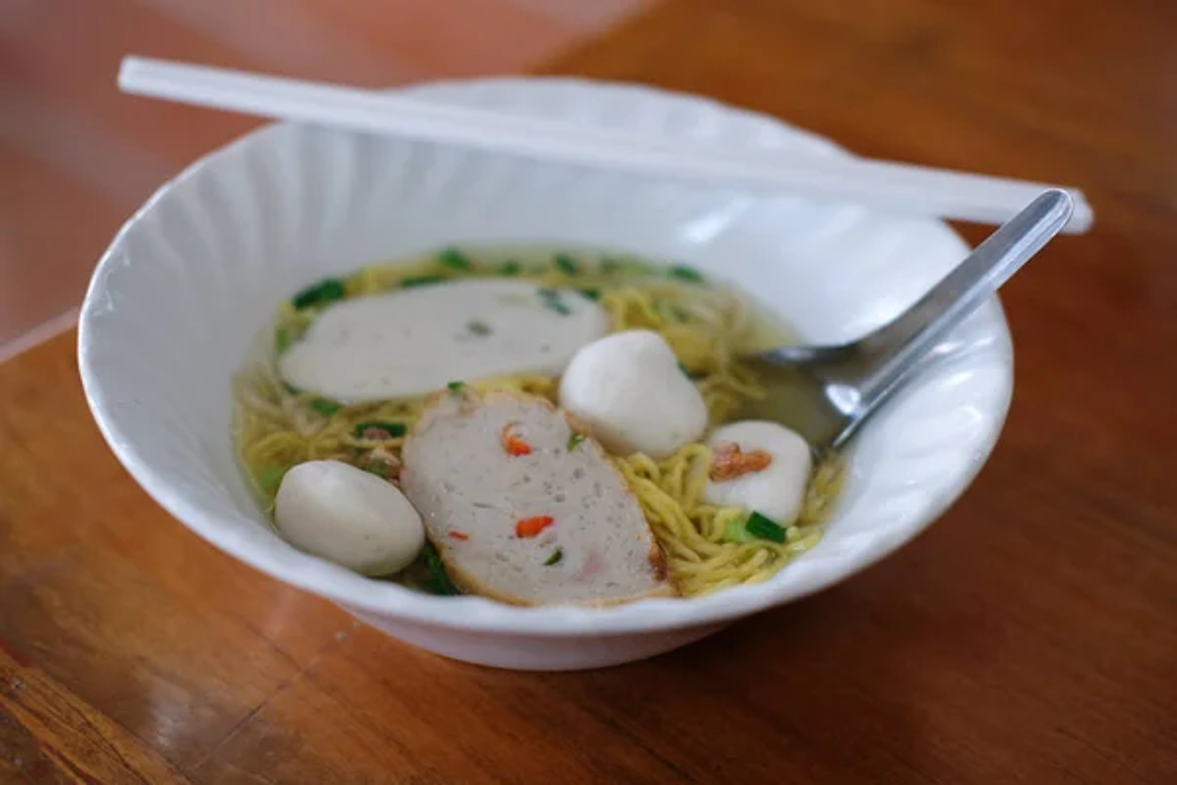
### How wide should I open the fingers to get around the white fish loaf slice at pixel (526, 505)?
[1] 36 millimetres
[2] 22 millimetres
[1] 36 millimetres

### What does the round fish ball at pixel (348, 519) measure lengthwise?
[1] 10 millimetres
[2] 17 millimetres
[3] 27 millimetres
[3] 27 millimetres

### How far is it from the white fish loaf slice at pixel (526, 505) over to the round fish ball at pixel (348, 519)?
[1] 41 millimetres
[2] 7 millimetres
[3] 23 millimetres
[4] 12 millimetres
[1] 41 millimetres

